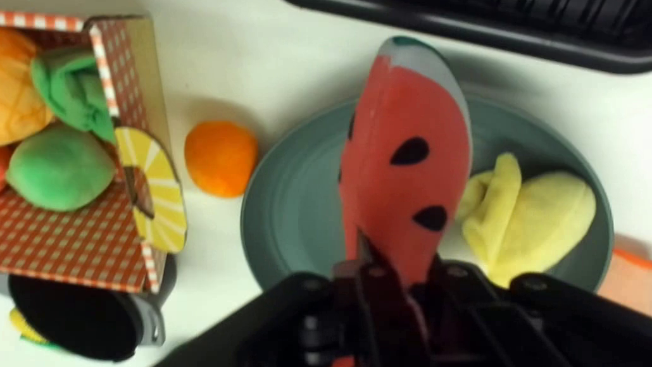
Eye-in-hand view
Calculate the distance from pixel <59, 227> to pixel <547, 233>.
1: 225 millimetres
2: 151 millimetres
3: 499 millimetres
4: 335 millimetres
4
For this image, is pixel <59, 227> less than 500 millimetres away from the camera?
1: No
2: Yes
2
Is pixel <91, 335> more than 200 millimetres from where the picture was taken?
1: No
2: Yes
2
Quick check: how far is pixel <213, 74> from pixel <91, 335>?
1: 115 millimetres
2: 53 millimetres
3: 545 millimetres
4: 251 millimetres
4
what is distance of pixel <547, 233> to the camera
1: 474 millimetres
2: 161 millimetres
3: 276 millimetres
3
Distance from camera to pixel <624, 146>: does it exceed 200 millimetres?
1: Yes
2: No
1
i need the depth for pixel <70, 63>
1: 271 millimetres
2: 593 millimetres
1
How far from the camera would you say pixel <213, 74> is?
1: 319 millimetres
2: 169 millimetres
1
